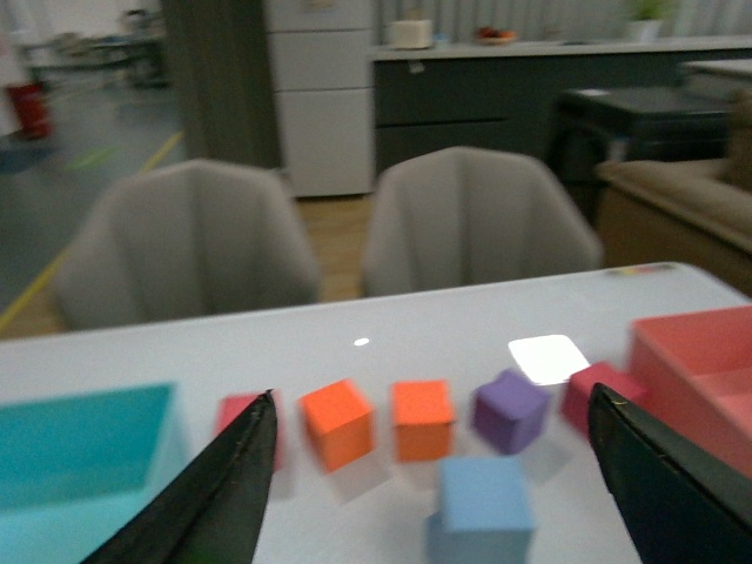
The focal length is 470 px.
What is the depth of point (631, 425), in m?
0.083
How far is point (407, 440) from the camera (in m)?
0.477
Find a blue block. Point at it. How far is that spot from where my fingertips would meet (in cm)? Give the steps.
Where the fingertips would meet: pixel (416, 387), depth ≈ 10.2 cm
Blue block: pixel (484, 523), depth ≈ 33.0 cm
Ahead = object depth − fingertip depth = 33.0 − 10.2 = 22.8 cm
Right of the fingertips ≈ 6.8 cm
Down from the fingertips ≈ 14.5 cm
Distance = √(ahead² + right² + down²) = √(22.8² + 6.8² + 14.5²) = 27.9 cm
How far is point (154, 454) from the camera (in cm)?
48.9
